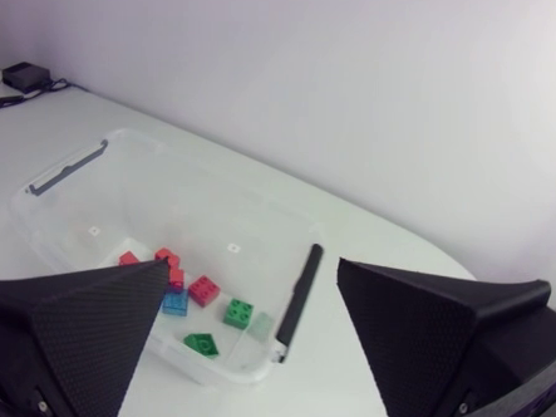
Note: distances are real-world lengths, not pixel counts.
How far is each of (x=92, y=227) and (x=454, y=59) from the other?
66.1 centimetres

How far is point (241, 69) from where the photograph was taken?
0.55 m

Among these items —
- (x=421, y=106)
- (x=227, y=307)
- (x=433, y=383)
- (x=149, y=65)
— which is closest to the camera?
(x=433, y=383)

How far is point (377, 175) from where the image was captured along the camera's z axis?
0.60 metres

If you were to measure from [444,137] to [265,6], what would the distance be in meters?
0.44

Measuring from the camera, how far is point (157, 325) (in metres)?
0.32

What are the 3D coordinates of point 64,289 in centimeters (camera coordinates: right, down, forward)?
(-4.4, 1.8, 4.6)

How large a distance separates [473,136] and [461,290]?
579mm

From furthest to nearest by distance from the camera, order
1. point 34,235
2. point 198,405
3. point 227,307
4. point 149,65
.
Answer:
point 149,65 → point 227,307 → point 198,405 → point 34,235

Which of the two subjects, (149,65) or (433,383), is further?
(149,65)

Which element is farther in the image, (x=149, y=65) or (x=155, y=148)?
(x=149, y=65)

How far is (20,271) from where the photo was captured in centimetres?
28.5

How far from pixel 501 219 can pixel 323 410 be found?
59.4 centimetres

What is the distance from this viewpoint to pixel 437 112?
479 millimetres

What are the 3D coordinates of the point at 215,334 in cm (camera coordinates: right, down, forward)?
(-7.9, 16.7, 34.3)

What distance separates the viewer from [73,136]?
53.4cm

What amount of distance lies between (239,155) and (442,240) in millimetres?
553

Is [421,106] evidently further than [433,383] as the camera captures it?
Yes

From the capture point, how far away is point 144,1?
49.6cm

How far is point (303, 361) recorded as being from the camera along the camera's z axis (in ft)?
1.15

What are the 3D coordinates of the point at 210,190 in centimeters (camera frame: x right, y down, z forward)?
(-7.5, -2.0, 31.1)

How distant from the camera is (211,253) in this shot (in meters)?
0.36

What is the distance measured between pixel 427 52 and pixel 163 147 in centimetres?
47.9
